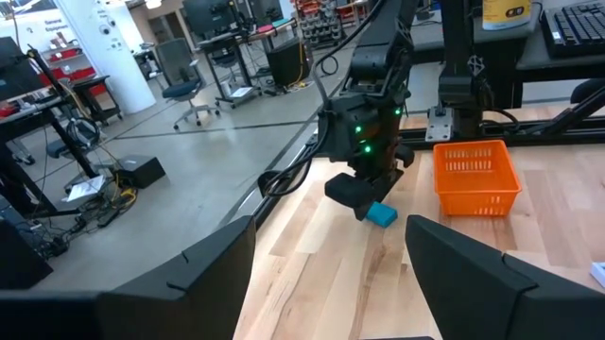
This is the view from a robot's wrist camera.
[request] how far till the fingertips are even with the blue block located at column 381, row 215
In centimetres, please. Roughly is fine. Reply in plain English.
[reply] Measured along the approach axis, the fingertips are short of the blue block located at column 381, row 215 by 36 centimetres.
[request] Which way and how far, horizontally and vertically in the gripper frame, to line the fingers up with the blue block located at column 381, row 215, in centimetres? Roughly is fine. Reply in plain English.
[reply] To center the blue block located at column 381, row 215 on the tool axis, the gripper moves 12 centimetres right and 19 centimetres down.
